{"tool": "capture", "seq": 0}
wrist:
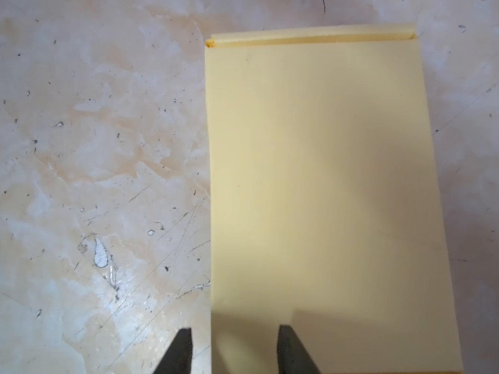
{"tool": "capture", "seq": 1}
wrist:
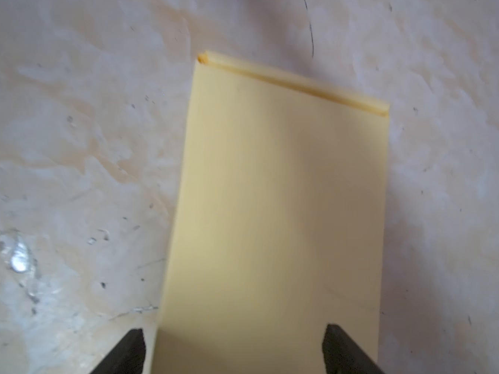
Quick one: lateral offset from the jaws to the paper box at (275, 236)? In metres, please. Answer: Around 0.021 meters to the right.
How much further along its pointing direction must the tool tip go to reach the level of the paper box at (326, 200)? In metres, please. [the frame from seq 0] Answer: Something like 0.037 meters.
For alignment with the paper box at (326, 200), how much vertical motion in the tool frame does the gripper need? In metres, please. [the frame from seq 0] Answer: Around 0.038 meters up, I think.
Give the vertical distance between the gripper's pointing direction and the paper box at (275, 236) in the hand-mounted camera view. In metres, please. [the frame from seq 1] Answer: Shift 0.025 meters up to line up.
